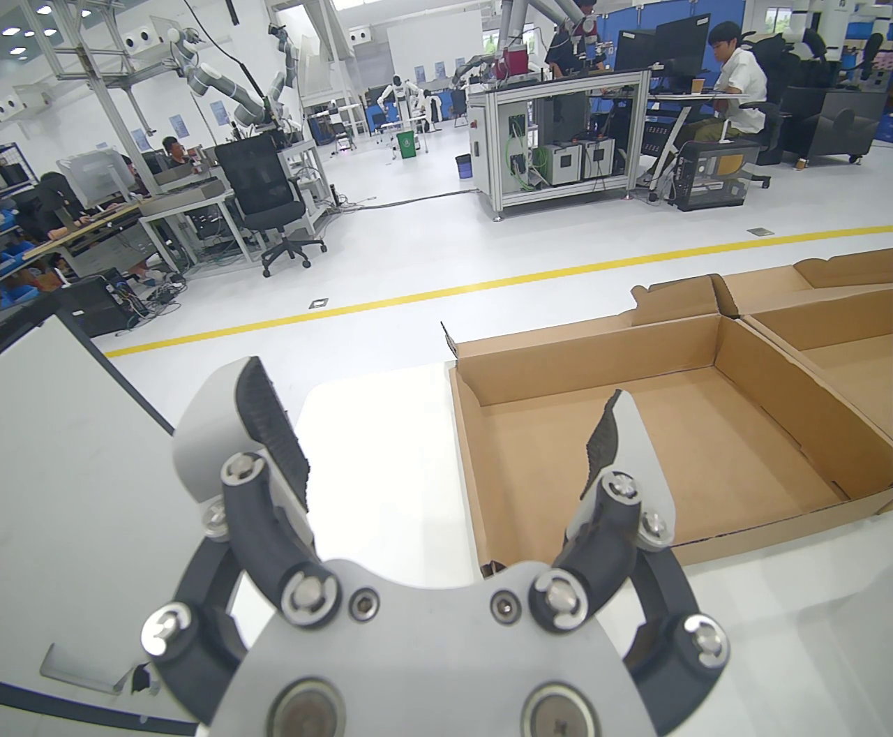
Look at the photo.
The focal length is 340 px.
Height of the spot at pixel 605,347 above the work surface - 41 millimeters
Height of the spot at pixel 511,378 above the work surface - 26 millimeters
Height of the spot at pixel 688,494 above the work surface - 0 millimeters
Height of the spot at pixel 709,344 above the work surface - 23 millimeters
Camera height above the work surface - 307 millimeters
